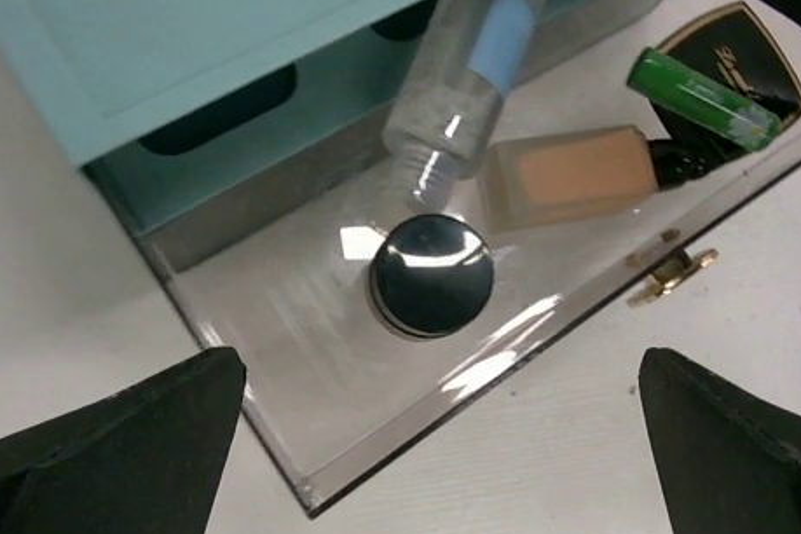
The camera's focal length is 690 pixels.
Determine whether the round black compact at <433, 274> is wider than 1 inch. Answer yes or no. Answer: yes
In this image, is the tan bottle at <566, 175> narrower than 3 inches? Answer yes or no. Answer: yes
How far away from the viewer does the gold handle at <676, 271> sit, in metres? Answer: Approximately 0.268 metres.
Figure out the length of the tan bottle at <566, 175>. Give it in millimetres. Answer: I make the tan bottle at <566, 175> about 74 millimetres.
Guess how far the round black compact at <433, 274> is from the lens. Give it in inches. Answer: The depth is 9.9 inches.
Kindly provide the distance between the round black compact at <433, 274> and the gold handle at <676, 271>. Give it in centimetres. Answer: Best guess: 9.6 centimetres.
